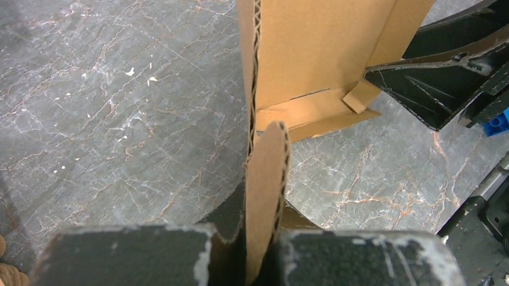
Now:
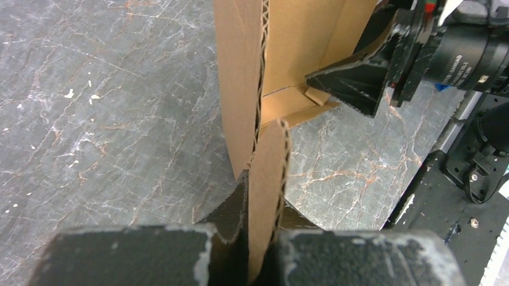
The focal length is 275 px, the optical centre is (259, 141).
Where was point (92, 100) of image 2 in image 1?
[150, 81]
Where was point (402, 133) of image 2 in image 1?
[443, 171]
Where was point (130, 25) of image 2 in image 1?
[196, 18]
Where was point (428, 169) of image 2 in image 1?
[466, 213]
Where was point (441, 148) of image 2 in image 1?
[482, 194]
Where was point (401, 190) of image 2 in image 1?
[435, 228]
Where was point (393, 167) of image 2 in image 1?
[430, 204]
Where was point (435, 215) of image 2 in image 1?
[468, 262]
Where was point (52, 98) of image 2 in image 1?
[114, 73]
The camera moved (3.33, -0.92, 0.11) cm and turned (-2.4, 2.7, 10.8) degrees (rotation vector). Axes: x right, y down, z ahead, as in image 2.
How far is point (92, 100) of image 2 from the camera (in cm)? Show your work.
In image 1: (150, 81)
Lens distortion: small
Without the rotation = (150, 81) rotated by (2.4, -2.7, -10.8) degrees = (123, 91)
Shift in x = 123 - 92 = 31 px
Pixels from centre = 123 - 259 = -136 px
Depth = (focal length * move right - pixels from centre * move ahead) / shift = (275 * 3.33 - (-136) * 0.11) / 31 = (915.75 - (-14.96)) / 31 = 930.71 / 31 = 30.0 cm
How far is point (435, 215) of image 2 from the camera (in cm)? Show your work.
In image 1: (468, 262)
Lens distortion: small
Without the rotation = (468, 262) rotated by (2.4, -2.7, -10.8) degrees = (462, 207)
Shift in x = 462 - 435 = 27 px
Pixels from centre = 462 - 259 = 203 px
Depth = (focal length * move right - pixels from centre * move ahead) / shift = (275 * 3.33 - 203 * 0.11) / 27 = (915.75 - 22.33) / 27 = 893.42 / 27 = 33.1 cm
